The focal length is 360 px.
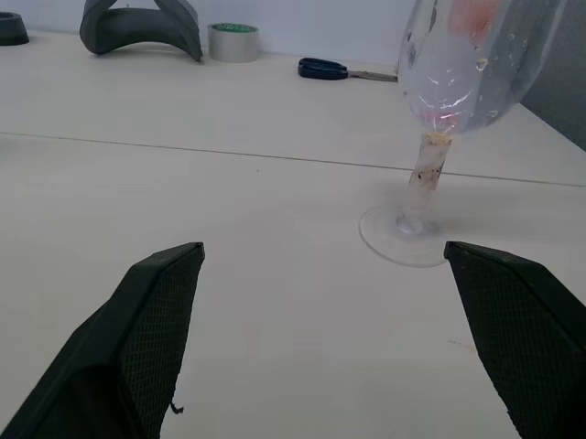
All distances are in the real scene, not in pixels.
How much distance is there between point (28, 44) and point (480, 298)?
2.493 ft

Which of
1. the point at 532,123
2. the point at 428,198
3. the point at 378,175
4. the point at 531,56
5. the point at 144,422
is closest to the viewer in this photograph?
the point at 144,422

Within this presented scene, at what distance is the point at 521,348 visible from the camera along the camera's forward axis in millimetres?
71

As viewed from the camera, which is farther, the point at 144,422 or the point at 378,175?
the point at 378,175

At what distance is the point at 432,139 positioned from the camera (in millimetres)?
231

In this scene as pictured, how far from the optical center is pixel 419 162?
245 millimetres

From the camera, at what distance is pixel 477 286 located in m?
0.087

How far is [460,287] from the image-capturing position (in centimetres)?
9.6

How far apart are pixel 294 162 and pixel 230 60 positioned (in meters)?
0.351

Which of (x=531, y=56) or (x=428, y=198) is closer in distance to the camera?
(x=531, y=56)

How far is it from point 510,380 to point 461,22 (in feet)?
0.587

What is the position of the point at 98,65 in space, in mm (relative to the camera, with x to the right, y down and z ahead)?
(-296, -242, 535)

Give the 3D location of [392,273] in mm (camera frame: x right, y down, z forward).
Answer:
(65, 32, 234)

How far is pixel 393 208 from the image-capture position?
0.293m

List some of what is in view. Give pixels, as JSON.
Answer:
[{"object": "glass", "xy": [431, 165]}]

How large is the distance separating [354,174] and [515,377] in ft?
0.894

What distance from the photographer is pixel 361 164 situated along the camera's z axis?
350 millimetres

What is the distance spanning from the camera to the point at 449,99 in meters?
0.205
